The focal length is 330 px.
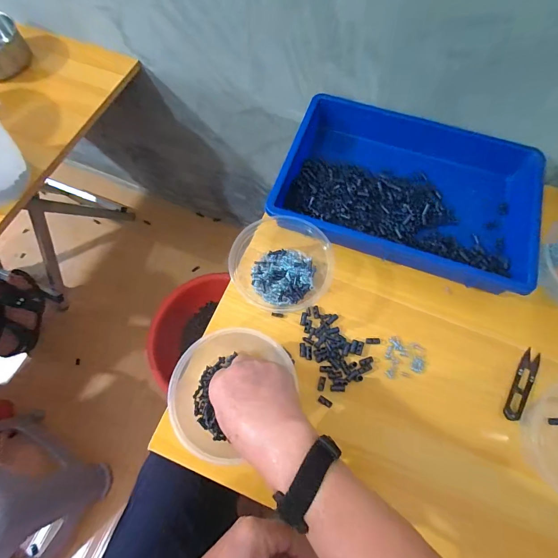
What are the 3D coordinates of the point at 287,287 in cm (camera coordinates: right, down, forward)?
(1.2, 1.2, 46.4)

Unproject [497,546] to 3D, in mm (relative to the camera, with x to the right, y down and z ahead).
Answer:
(254, 311, 382)

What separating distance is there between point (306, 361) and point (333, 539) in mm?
210

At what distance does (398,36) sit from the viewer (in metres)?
0.45

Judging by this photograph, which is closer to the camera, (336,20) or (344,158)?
(336,20)

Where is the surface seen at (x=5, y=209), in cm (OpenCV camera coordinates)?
(-45.1, -11.5, 54.2)

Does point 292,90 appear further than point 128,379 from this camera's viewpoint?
No

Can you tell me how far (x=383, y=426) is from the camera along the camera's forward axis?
412 mm

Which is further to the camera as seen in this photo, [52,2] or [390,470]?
[52,2]

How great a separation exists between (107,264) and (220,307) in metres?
0.70

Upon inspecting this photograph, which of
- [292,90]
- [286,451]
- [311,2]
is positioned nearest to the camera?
[286,451]

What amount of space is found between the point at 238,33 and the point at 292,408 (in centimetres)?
55.4

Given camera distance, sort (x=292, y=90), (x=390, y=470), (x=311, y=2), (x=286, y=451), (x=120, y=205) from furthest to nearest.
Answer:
(x=120, y=205), (x=292, y=90), (x=311, y=2), (x=390, y=470), (x=286, y=451)

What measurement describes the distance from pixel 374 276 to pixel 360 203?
0.12 m

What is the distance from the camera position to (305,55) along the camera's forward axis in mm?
508

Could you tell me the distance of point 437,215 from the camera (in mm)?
501

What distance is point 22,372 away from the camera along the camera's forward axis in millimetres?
938

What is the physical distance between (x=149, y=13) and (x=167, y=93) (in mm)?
149

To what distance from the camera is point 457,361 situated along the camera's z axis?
0.43 metres

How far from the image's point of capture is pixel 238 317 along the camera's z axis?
0.46 metres

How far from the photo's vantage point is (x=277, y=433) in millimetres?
288

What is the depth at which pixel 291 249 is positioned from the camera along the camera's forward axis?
0.49 m

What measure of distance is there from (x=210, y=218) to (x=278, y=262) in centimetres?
75.8
